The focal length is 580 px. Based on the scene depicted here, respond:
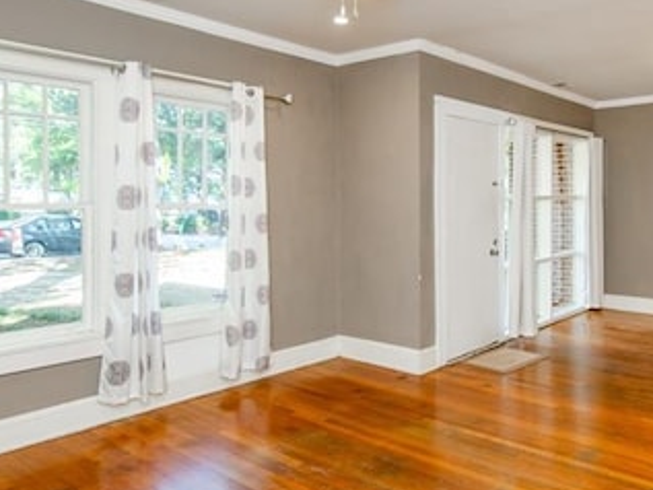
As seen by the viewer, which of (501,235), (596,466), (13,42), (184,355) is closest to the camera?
(596,466)

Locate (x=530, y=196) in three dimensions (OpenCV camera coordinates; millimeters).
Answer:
(2036, -483, 5492)

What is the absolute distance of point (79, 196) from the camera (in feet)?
12.8

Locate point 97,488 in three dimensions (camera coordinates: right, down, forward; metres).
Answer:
(-1.05, 1.16, 3.14)

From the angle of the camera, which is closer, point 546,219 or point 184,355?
point 184,355

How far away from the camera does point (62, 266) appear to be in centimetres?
390

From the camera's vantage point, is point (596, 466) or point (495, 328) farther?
point (495, 328)

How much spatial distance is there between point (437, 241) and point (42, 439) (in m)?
2.94

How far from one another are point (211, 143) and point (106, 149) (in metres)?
0.81

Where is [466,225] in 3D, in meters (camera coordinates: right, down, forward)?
(1.25, -0.18, 4.98)

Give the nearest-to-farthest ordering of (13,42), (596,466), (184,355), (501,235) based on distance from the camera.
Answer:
1. (596,466)
2. (13,42)
3. (184,355)
4. (501,235)

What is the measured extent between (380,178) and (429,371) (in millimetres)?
1636

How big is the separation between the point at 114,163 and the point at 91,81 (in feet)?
1.72

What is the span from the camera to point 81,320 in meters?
3.99

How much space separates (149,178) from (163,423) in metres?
1.54

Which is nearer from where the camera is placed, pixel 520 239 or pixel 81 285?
pixel 81 285

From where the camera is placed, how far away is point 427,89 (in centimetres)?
457

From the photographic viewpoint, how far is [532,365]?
4.71 meters

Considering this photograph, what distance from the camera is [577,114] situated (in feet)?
21.4

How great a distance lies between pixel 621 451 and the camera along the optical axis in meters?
3.05

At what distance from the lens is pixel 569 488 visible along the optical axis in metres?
2.71

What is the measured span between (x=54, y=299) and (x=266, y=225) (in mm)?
1458

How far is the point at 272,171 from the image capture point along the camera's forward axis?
4.73 meters
